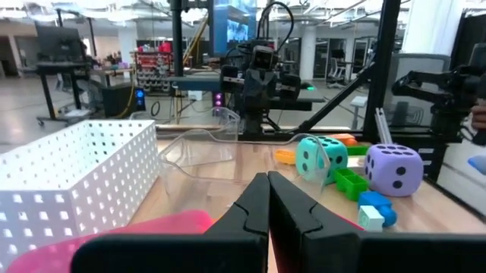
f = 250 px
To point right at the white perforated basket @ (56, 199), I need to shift 19.8cm to the left and 8.4cm down.
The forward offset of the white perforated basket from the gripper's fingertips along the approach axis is 10.9cm.
